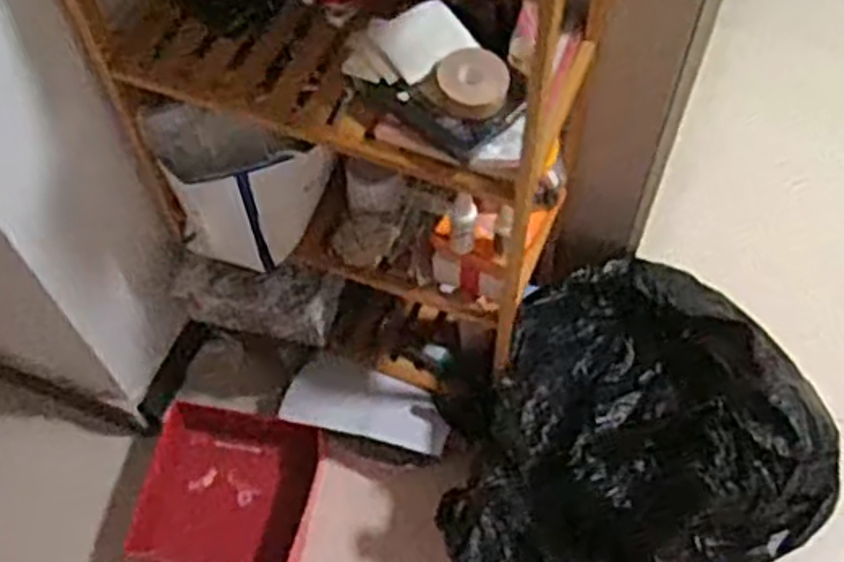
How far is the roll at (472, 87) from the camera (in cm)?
95.1
